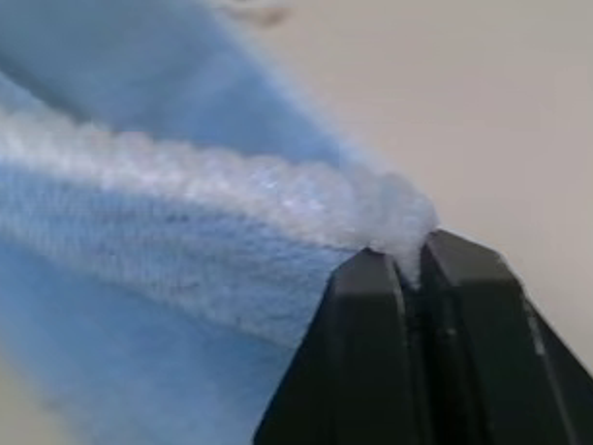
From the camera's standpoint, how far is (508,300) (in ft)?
0.24

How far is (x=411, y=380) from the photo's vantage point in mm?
66

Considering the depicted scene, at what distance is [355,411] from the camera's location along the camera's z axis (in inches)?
2.47

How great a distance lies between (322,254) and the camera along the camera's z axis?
0.09m

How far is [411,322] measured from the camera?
0.08 metres

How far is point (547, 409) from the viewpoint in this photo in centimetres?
6.2

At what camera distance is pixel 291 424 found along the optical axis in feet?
0.22

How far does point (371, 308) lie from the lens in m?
0.07
